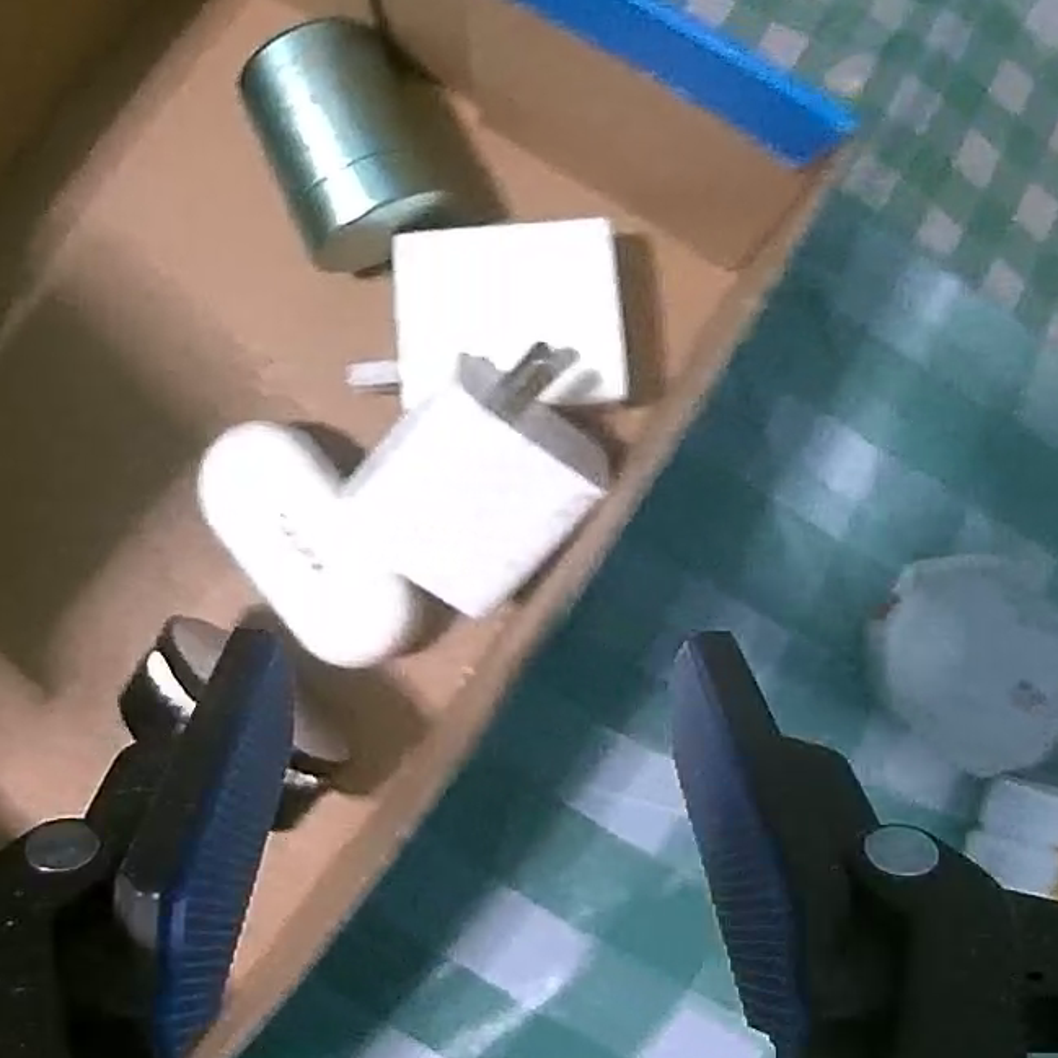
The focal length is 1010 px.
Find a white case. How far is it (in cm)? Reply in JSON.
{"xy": [304, 559], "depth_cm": 25.5}
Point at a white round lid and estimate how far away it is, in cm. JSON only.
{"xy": [980, 665], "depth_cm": 25.0}
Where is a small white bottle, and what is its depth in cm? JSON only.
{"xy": [1021, 820], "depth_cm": 23.7}
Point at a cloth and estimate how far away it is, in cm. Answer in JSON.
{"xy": [659, 956], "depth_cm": 26.2}
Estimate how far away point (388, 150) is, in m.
0.26
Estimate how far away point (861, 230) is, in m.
0.29
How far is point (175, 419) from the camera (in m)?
0.29
